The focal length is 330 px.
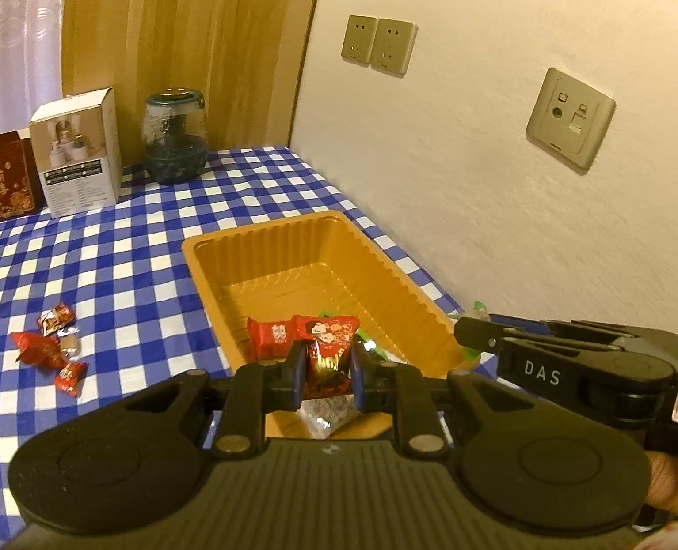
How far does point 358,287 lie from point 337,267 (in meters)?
0.045

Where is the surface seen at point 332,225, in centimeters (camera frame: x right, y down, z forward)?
(-0.8, -6.5, 43.5)

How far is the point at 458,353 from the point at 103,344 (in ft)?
1.233

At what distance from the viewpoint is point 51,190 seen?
0.375m

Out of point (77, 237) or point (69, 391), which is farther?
point (77, 237)

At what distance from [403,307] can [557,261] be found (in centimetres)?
18.8

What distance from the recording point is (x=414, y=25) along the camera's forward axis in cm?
36.8

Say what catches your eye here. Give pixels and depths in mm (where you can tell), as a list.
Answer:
- orange plastic tray (295, 246): 422 mm
- dark red box (8, 175)
- white box (76, 153): 365 mm
- teal glass jar (176, 136)
- red wrapped candy (326, 365): 139 mm

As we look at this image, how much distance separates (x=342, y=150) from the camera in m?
0.593

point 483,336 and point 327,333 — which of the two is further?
point 483,336

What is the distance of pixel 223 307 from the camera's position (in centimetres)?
35.7

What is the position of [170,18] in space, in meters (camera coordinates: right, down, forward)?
(-0.302, -0.467, 0.401)

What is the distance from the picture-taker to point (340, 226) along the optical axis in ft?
1.403

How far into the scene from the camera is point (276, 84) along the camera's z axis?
2.046ft

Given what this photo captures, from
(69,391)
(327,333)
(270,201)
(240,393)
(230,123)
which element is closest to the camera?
(240,393)

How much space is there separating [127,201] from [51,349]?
313mm

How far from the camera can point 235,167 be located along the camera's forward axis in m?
0.620

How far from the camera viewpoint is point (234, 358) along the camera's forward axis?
0.247 metres
